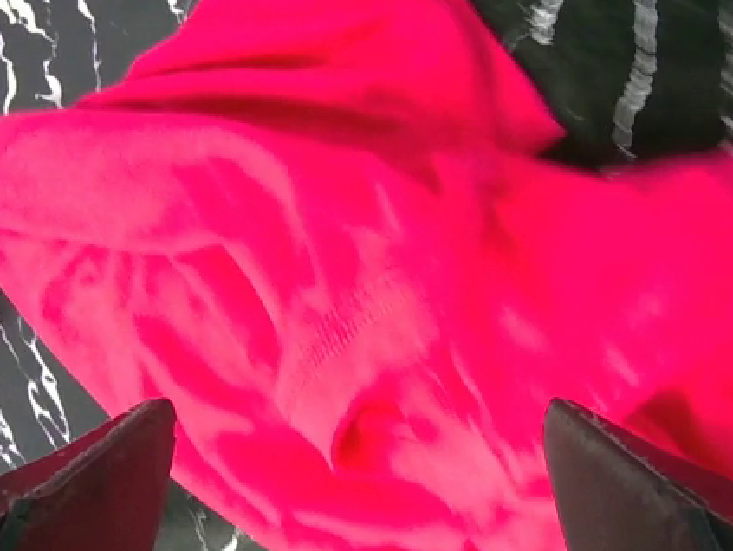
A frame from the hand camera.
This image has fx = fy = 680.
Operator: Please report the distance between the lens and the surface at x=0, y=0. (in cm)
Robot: That's 29.1 cm.
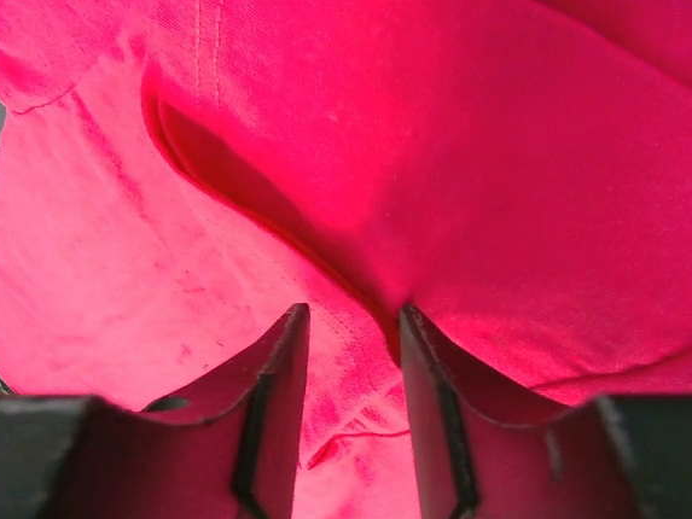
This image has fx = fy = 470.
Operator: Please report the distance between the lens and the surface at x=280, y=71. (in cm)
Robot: That's 12.7 cm.
